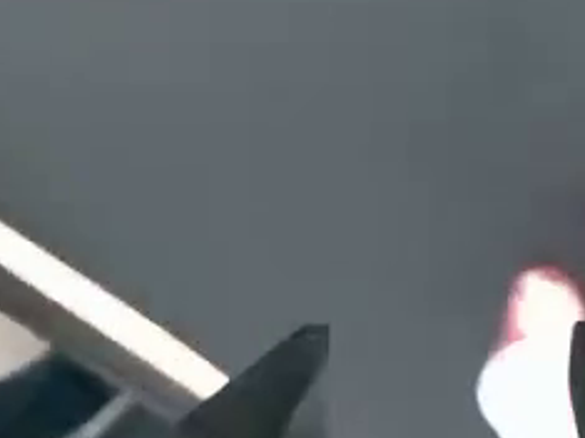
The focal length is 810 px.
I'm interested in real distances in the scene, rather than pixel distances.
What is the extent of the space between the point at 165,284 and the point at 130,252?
1.6 centimetres

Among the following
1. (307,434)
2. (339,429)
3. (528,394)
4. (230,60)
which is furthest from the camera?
(339,429)

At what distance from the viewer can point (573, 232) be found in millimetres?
232

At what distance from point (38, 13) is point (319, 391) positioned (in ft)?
0.705

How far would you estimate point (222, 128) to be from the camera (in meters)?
0.259

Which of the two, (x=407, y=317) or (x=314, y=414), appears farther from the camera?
(x=407, y=317)

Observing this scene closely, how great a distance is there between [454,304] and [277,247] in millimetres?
60

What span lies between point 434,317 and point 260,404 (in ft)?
0.596

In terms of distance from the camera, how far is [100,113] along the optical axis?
27.1 cm

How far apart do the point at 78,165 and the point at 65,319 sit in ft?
0.187

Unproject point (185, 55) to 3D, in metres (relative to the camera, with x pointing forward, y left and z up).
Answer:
(0.255, 0.033, 0.051)

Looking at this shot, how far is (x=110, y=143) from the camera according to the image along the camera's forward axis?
27.3 centimetres

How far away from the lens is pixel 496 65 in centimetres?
22.5

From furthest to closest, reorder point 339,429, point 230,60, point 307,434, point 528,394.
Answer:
point 339,429 → point 230,60 → point 528,394 → point 307,434

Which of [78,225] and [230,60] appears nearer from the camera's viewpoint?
[230,60]

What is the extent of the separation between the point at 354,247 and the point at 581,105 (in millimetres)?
82

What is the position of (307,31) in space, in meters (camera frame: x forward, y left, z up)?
(0.240, -0.005, 0.056)

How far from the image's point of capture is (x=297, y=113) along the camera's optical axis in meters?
0.249

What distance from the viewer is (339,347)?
268 mm

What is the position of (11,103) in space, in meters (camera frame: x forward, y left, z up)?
(0.281, 0.094, 0.039)

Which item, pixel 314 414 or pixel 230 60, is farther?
pixel 230 60

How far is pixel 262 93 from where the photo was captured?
0.251 meters

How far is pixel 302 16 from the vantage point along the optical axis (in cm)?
23.9
